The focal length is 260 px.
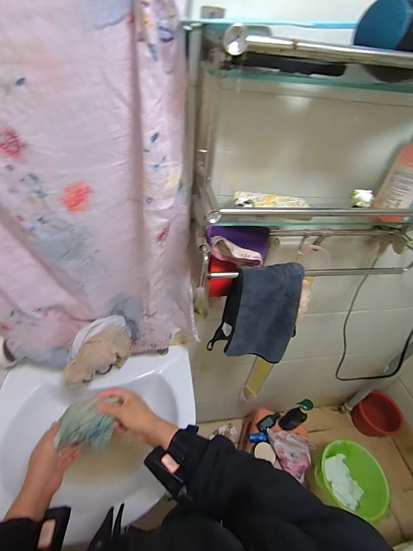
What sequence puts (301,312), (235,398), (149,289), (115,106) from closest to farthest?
(115,106)
(149,289)
(301,312)
(235,398)

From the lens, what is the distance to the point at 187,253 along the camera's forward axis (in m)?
0.609

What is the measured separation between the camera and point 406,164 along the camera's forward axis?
1.558 ft

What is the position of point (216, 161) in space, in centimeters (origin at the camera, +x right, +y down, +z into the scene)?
(2.1, -22.7, 52.7)

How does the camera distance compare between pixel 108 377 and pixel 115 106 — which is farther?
pixel 108 377

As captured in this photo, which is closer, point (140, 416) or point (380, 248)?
point (140, 416)

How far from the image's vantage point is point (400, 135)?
0.530 meters

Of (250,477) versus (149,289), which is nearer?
(250,477)

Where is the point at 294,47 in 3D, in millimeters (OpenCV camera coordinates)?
(97, -252, 293)

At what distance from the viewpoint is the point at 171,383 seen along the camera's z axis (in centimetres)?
79.8

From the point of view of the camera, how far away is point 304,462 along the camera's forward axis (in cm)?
101.0

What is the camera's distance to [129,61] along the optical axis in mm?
361

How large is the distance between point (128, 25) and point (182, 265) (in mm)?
425

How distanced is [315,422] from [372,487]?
20.91 inches

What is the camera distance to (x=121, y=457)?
28.61 inches

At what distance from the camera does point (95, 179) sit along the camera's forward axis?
45.1cm

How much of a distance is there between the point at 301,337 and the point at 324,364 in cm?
16.7

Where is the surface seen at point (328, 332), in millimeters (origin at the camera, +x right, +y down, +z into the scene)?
(565, 264, 1229)

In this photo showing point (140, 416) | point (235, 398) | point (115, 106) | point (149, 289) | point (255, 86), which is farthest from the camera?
point (235, 398)

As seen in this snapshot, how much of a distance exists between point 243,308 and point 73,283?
15.01 inches

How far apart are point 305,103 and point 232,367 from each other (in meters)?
0.931

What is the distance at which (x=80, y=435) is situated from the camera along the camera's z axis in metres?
0.507

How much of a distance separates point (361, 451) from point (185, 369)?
33.95 inches
